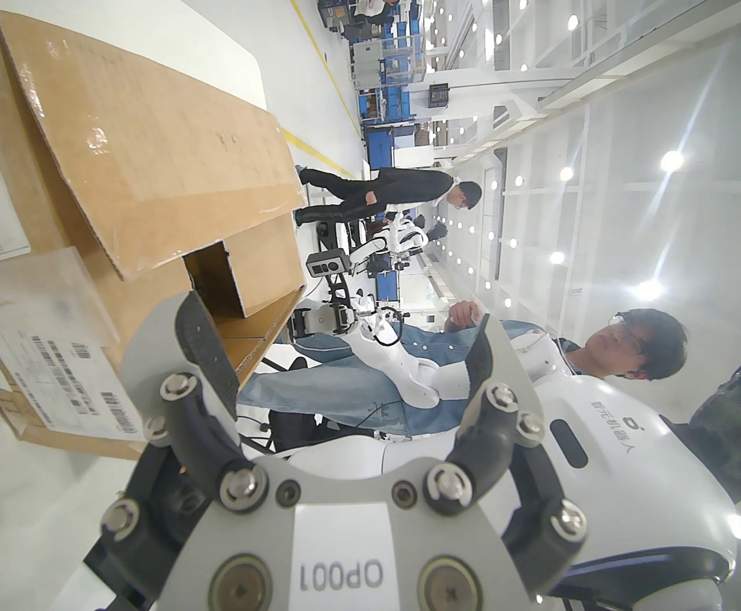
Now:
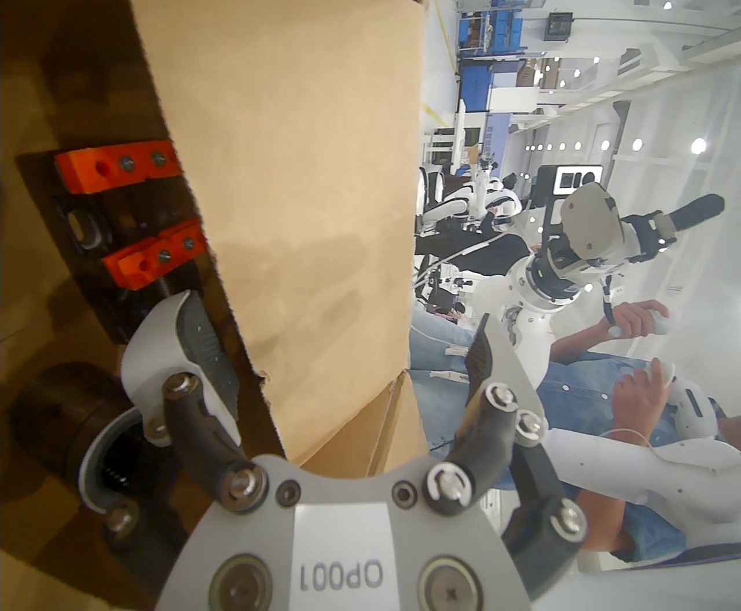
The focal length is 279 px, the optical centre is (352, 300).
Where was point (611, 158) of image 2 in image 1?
[501, 195]
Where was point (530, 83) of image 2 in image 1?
[426, 142]
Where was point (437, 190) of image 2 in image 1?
[361, 234]
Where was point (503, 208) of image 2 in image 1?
[413, 241]
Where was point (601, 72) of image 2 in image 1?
[480, 128]
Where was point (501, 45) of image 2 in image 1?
[395, 114]
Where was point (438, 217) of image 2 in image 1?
[364, 255]
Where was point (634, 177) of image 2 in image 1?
[520, 206]
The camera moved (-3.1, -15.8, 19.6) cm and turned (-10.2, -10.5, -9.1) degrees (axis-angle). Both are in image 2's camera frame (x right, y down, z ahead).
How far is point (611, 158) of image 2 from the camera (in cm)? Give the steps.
Same point in image 1: (501, 195)
Lens distortion: too large to triangulate
Estimated depth ~ 550.6 cm
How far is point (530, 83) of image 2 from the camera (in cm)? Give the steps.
Same point in image 1: (426, 142)
Lens distortion: too large to triangulate
Estimated depth ~ 597.6 cm
